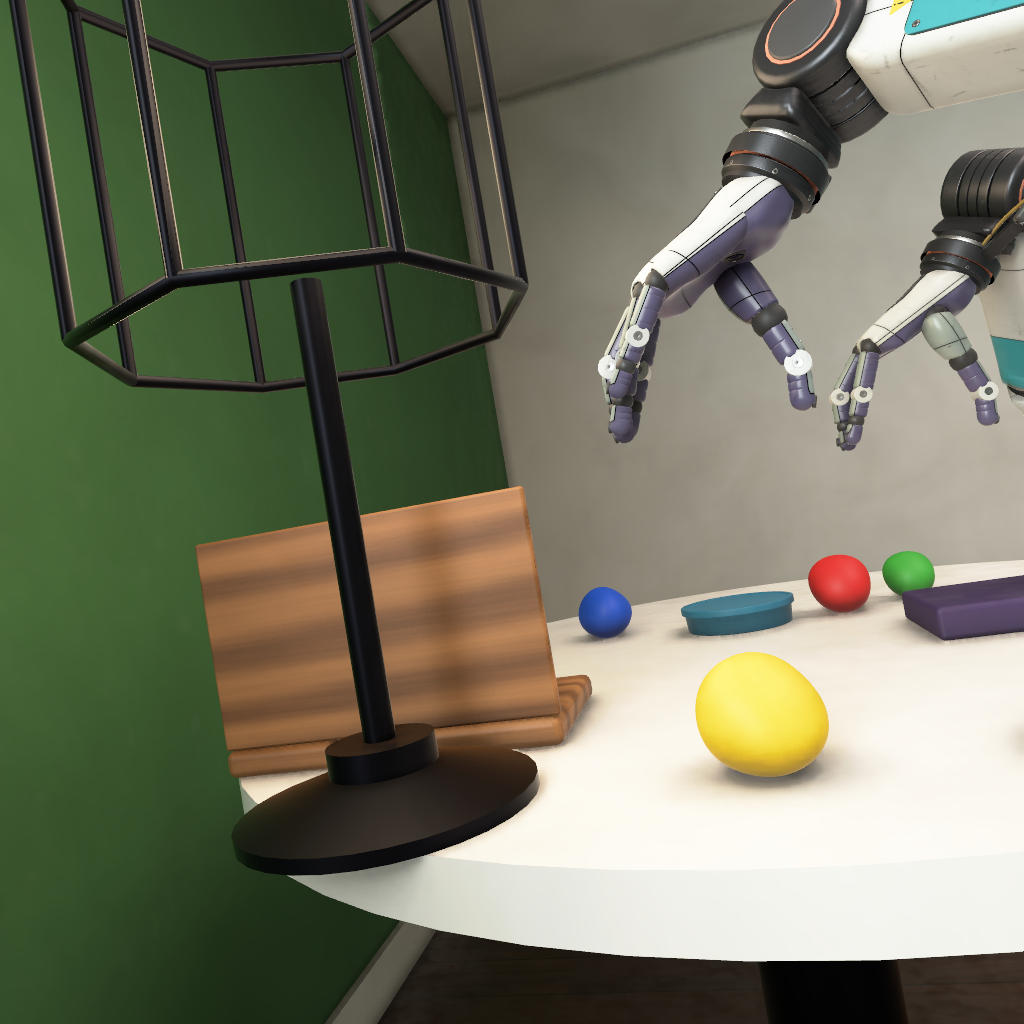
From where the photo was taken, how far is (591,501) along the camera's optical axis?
3.347m

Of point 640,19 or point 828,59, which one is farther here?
point 640,19

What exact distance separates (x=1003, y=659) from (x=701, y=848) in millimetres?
439

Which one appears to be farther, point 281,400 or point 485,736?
point 281,400

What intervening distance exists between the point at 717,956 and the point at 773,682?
0.167 metres

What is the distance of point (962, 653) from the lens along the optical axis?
76.1 cm

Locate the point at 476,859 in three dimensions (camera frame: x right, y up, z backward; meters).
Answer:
(-0.020, -0.200, -0.467)

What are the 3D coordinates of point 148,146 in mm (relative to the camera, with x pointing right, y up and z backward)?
(-198, 199, -440)

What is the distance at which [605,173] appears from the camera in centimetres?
331.1

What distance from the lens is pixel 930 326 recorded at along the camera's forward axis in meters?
0.708

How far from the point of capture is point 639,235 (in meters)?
3.283

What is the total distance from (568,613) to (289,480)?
193.0cm

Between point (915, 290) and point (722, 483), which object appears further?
point (722, 483)

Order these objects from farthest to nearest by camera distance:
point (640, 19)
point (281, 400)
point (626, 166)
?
point (626, 166) → point (640, 19) → point (281, 400)

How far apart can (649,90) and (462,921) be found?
344.7 cm

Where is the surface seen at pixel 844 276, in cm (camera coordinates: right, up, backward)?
(127.3, 90.2, -310.0)

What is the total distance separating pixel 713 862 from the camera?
41.2cm

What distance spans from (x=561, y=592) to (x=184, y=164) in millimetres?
2290

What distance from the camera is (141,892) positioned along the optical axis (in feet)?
3.525

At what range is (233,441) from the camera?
4.815ft

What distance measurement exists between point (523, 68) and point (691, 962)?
3101mm

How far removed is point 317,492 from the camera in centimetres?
174.8

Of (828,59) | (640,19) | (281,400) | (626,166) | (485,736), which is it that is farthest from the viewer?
(626,166)
